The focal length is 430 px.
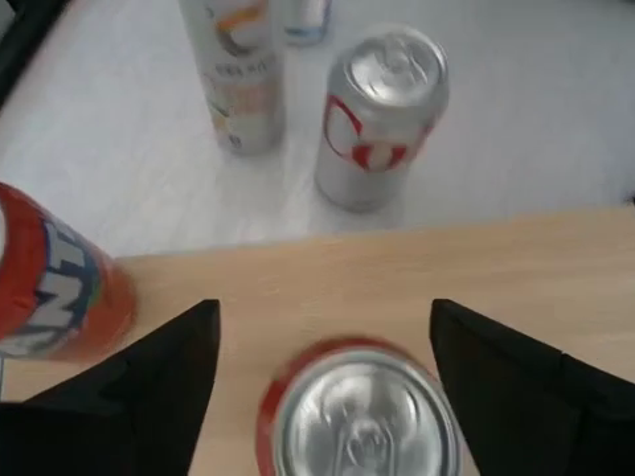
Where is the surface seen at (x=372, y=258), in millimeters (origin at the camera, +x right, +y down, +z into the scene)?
(33, 13, 266)

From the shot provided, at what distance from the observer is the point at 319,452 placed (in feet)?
0.410

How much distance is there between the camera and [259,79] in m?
0.257

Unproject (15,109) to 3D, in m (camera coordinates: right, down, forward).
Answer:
(-0.251, -0.107, 0.334)

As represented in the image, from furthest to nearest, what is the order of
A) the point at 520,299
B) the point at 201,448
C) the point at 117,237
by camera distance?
the point at 117,237, the point at 520,299, the point at 201,448

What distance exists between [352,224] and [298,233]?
0.135 ft

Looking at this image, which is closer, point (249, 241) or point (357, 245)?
point (357, 245)

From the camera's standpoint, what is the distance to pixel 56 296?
0.159m

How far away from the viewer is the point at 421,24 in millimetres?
392

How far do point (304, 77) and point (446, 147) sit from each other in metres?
0.131

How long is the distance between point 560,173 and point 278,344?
264 millimetres

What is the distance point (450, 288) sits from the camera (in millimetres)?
264

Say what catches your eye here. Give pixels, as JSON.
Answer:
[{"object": "red can", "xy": [356, 410]}]

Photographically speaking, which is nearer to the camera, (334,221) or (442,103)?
(442,103)

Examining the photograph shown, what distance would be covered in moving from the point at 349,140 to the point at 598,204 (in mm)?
226

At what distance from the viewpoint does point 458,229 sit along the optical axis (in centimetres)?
27.7

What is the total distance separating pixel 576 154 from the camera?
0.360 metres

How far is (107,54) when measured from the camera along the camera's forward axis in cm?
35.9
